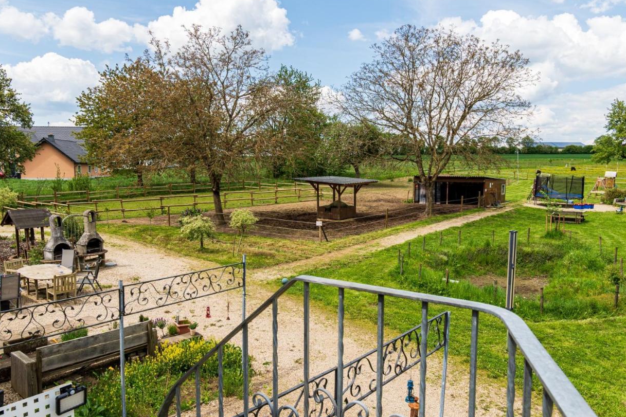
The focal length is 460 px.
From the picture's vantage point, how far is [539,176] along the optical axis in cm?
3089

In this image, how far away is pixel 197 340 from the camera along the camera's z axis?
8528 mm

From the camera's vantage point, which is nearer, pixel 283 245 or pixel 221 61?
pixel 283 245

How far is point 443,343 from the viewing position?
199 inches

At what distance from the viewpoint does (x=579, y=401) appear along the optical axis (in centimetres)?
99

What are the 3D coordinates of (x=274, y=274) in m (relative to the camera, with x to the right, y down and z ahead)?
(-1.13, 1.97, 13.74)

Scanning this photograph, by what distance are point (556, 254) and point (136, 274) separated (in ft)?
44.0

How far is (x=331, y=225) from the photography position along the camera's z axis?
22.6 metres

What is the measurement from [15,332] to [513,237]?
9.91 m

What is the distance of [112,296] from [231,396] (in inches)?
249

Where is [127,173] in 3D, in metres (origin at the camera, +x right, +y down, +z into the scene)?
(-14.82, -2.84, 37.26)

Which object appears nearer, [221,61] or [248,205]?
[221,61]

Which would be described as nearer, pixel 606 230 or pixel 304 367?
pixel 304 367

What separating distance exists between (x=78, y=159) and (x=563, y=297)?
4715cm

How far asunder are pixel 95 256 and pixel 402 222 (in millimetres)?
14378

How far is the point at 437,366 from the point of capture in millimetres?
8065

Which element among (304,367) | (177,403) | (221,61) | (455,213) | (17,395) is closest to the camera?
(304,367)

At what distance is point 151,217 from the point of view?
23.7 meters

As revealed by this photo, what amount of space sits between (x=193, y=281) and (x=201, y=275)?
0.30 metres

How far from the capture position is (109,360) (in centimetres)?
796

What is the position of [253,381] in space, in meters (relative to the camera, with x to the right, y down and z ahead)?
(-0.96, 2.83, 7.55)

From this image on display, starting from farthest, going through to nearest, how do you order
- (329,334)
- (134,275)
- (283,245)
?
(283,245), (134,275), (329,334)

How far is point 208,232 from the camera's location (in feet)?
54.1
